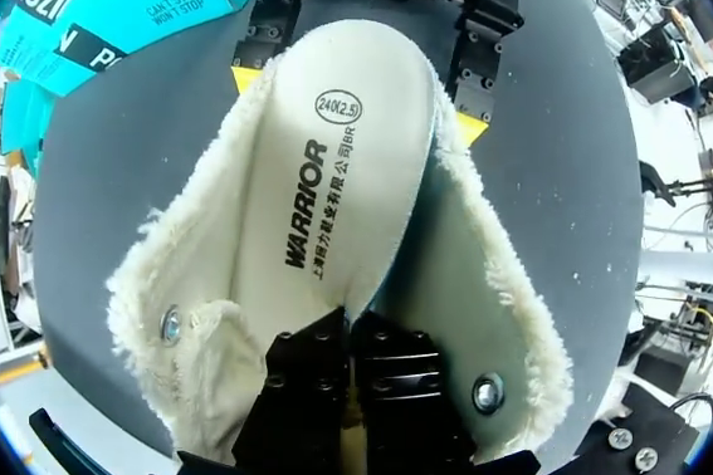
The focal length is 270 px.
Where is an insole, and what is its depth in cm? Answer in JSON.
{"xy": [345, 135], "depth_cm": 8.6}
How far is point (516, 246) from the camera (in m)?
0.126
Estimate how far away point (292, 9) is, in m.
0.100
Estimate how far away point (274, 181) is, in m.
0.092
